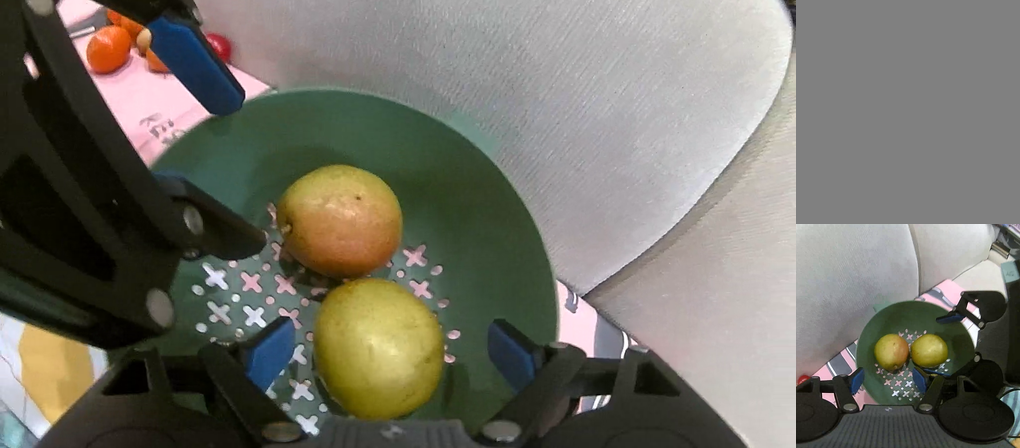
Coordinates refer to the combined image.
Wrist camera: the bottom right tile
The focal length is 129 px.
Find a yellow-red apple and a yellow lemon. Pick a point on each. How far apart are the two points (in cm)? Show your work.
Yellow-red apple: at (891, 352), depth: about 18.9 cm
Yellow lemon: at (929, 350), depth: about 18.6 cm
Gap across the image: about 5.7 cm
Depth gap = 18.9 - 18.6 = 0.3 cm
Straight-line distance = sqrt(gap across the image^2 + depth gap^2) = sqrt(5.7^2 + 0.3^2) = 5.7 cm
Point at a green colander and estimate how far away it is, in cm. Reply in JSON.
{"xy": [867, 334], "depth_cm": 19.0}
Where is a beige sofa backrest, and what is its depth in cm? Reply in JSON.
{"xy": [836, 293], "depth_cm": 17.6}
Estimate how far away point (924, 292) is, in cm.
32.2
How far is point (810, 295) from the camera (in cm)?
15.2
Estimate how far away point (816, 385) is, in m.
0.08
